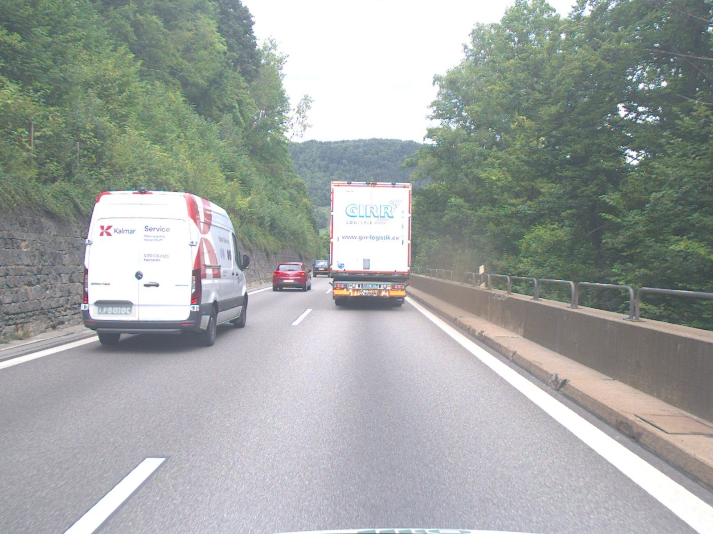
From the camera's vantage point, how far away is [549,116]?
23.9m

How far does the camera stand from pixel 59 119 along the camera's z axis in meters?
18.4

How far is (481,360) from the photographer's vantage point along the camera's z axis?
37.4 feet

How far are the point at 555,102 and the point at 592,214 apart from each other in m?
4.35

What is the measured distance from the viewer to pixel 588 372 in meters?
9.26

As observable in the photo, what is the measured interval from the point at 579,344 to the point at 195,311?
586 cm

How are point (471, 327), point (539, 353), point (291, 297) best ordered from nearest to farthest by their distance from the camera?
point (539, 353) < point (471, 327) < point (291, 297)

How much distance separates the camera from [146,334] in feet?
35.2

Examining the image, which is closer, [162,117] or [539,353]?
[539,353]

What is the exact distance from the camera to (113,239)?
10.9m

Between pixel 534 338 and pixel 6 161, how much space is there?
425 inches

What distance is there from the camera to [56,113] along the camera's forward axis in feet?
57.5

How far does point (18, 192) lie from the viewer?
14.2 meters

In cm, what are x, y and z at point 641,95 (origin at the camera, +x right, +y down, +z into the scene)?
(877, -502, 2186)

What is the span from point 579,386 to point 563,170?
69.6ft

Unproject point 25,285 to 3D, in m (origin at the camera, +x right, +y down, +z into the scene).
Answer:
(-6.22, 0.34, 13.72)

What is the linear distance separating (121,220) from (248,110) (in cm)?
6273

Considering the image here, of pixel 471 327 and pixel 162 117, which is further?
pixel 162 117

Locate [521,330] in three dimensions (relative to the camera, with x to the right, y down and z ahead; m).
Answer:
(3.31, 1.22, 14.36)

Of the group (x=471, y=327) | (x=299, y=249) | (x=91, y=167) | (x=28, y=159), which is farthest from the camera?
(x=299, y=249)

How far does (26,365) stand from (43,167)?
835cm

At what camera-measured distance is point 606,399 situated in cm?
737

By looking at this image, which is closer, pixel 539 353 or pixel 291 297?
pixel 539 353
